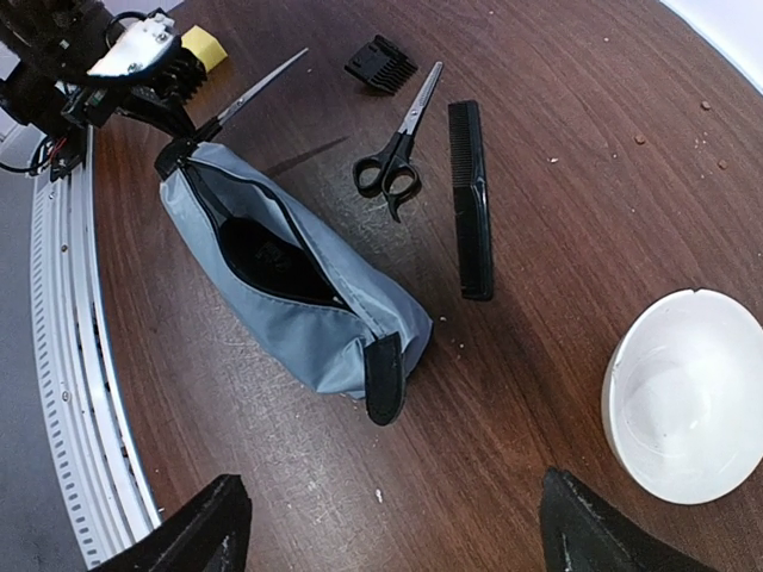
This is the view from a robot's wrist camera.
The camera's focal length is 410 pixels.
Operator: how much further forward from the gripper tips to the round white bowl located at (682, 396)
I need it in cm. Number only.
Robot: 9.9
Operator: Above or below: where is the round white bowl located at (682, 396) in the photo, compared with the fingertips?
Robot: above
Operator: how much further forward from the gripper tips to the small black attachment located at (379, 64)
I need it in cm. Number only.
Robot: 32.8
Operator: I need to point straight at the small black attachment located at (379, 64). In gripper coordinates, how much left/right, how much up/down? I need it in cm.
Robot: 1.0 to the left / 13.7 up
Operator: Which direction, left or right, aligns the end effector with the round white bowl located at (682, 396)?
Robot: right
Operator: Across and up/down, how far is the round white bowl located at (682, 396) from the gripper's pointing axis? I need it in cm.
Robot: 19.0 to the right / 6.4 down
